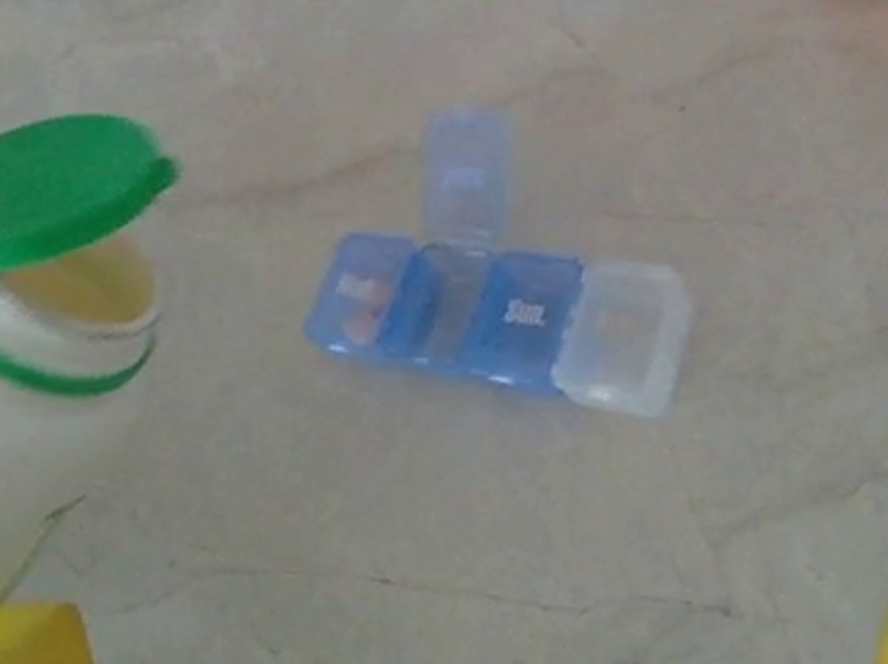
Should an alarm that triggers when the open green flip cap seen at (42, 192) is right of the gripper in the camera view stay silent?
yes

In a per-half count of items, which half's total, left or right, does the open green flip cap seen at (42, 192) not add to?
right

